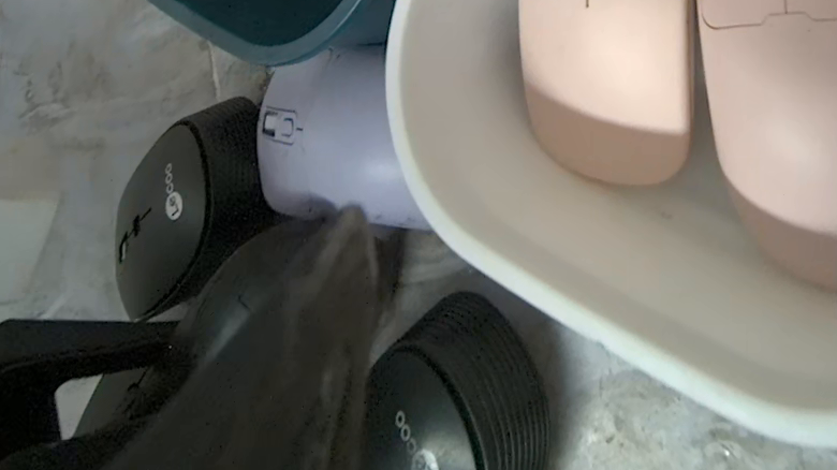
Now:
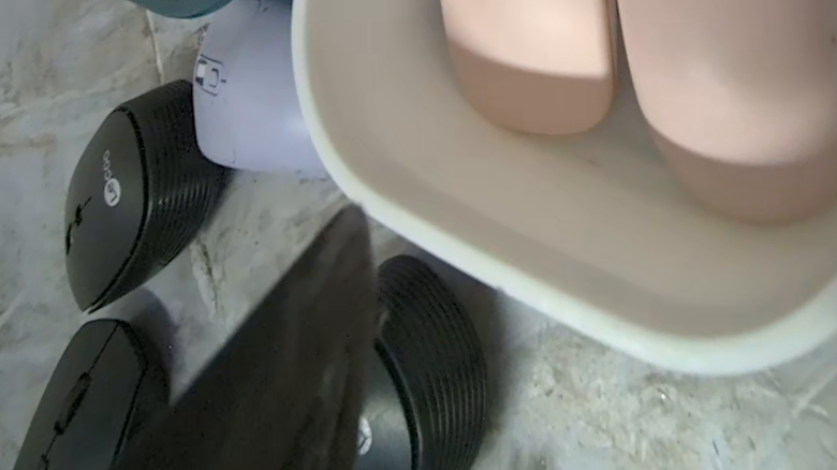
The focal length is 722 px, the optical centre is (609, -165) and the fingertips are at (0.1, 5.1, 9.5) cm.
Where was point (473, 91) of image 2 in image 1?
[547, 136]
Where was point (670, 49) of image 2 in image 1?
[754, 114]
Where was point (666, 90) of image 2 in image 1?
[748, 154]
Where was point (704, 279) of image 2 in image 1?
[775, 340]
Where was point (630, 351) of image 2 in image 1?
[697, 402]
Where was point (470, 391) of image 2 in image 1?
[532, 432]
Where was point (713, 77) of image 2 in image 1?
[795, 145]
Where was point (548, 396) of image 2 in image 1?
[608, 443]
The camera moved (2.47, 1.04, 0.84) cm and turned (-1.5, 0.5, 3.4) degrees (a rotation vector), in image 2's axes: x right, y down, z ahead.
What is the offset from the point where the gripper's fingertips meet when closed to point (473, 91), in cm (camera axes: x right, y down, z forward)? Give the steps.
Match in image 1: (547, 136)
Lens distortion: small
Corrected for the turn = (547, 136) rotated by (1.5, -0.5, -3.4) degrees = (559, 118)
Shift in x = 559 − 473 = 86 px
Pixels from centre = 559 − 609 = -50 px
Depth = (focal length × move right − pixels from centre × move ahead) / shift = (722 × 2.47 − (-50) × 0.84) / 86 = (1783.34 − (-42)) / 86 = 1825.34 / 86 = 21.2 cm
Right of the camera ≈ -4.0 cm
Down from the camera ≈ 7.0 cm
From the fingertips = (right, down, depth) − fingertips = (-4.0, 7.0, 21.2) − (0.1, 5.1, 9.5) = (-4.1, 1.9, 11.7) cm
Is that point where the fingertips would close? no
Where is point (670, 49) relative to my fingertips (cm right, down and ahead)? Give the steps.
Match in image 1: (754, 114)
Lens distortion: small
Corrected for the turn = (754, 114) rotated by (1.5, -0.5, -3.4) degrees = (762, 83)
Shift in x = 762 − 670 = 92 px
Pixels from centre = 762 − 609 = 153 px
Depth = (focal length × move right − pixels from centre × move ahead) / shift = (722 × 2.47 − 153 × 0.84) / 92 = (1783.34 − 128.52) / 92 = 1654.82 / 92 = 18.0 cm
Right of the camera ≈ 1.5 cm
Down from the camera ≈ 5.0 cm
From the fingertips = (right, down, depth) − fingertips = (1.5, 5.0, 18.0) − (0.1, 5.1, 9.5) = (1.4, -0.1, 8.5) cm
Is that point where the fingertips would close? no
